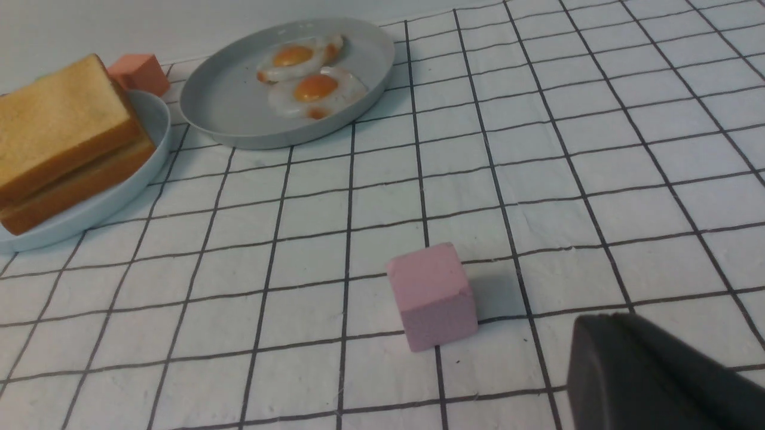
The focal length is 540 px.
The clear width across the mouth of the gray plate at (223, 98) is 17.2 cm.
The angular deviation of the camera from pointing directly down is 47 degrees.
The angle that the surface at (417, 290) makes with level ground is 1 degree.
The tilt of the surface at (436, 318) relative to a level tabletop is 89 degrees.
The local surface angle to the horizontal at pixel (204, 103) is 25 degrees.
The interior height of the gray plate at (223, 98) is 1.5 cm.
